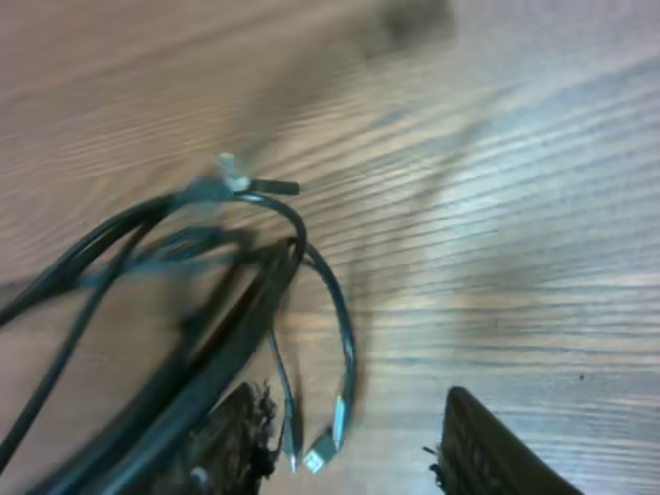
Prompt: The point at (230, 411) to the point at (312, 348), how far (metres)? Roughly is fine. Digits only.
Response: 0.23

Prompt: For the point at (444, 92) and the point at (230, 411), which is farther from the camera?
Response: point at (444, 92)

Prompt: Give me the range from the camera to the point at (483, 347). In metres, please. Roughly is fine. Digits only.
Response: 0.27

Prompt: Next, the distance between the point at (528, 230) and the point at (483, 347). In metres, please. Roughly is fine. Digits only.
Response: 0.08

